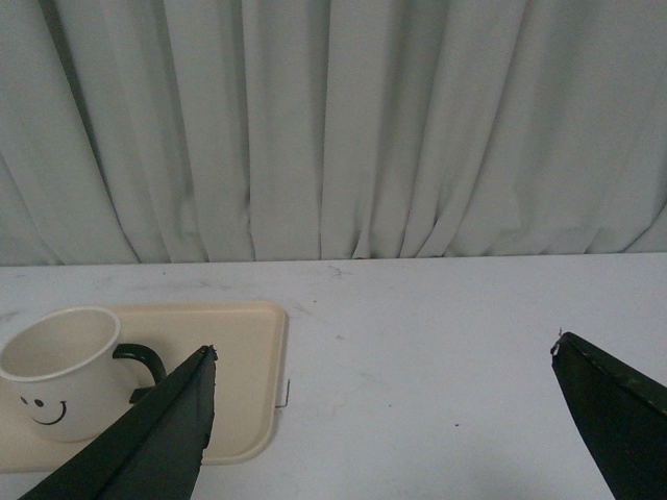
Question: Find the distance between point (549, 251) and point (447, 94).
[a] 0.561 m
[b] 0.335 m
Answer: b

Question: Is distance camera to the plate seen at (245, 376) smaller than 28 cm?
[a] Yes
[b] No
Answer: b

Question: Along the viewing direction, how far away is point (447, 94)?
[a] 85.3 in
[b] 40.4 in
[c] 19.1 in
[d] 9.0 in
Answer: c

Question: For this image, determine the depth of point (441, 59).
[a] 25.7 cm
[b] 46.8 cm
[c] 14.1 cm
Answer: b

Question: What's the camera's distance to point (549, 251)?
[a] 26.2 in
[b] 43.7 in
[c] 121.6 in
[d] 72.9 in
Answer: a

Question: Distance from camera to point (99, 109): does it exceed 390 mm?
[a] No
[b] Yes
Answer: b

